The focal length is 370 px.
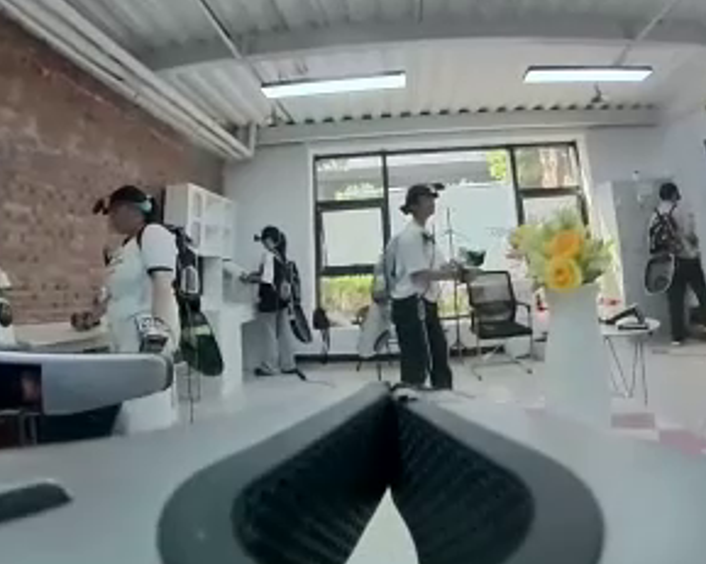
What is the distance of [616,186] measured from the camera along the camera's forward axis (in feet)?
11.829

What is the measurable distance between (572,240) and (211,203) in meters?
4.081

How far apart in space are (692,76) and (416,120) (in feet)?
11.367

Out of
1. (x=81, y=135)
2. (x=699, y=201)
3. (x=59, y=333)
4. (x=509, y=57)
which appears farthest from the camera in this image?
(x=699, y=201)

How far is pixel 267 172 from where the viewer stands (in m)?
4.582

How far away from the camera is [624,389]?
2.442 m

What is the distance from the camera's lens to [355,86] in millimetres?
2733

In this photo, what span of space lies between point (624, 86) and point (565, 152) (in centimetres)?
120.0

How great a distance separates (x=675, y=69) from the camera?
8.843 feet

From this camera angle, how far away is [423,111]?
421.8 cm

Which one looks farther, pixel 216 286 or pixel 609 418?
pixel 216 286

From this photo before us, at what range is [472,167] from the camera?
14.607ft

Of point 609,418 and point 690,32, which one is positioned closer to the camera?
point 609,418

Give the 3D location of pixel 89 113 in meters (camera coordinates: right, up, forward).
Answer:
(-2.142, 1.222, 2.422)

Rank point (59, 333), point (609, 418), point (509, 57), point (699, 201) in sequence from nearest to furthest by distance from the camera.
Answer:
point (609, 418)
point (59, 333)
point (509, 57)
point (699, 201)

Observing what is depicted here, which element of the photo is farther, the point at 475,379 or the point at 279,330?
the point at 279,330

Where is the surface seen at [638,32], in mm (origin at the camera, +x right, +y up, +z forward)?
(2301, 1892, 1994)

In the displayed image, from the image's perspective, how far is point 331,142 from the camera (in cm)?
447.9

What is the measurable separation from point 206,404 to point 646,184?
17.119 feet

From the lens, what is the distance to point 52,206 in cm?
222.6

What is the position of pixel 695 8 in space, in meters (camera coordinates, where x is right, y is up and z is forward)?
(2.853, 2.114, 1.747)

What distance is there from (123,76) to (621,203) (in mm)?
5228

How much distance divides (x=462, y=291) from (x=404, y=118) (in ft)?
7.476
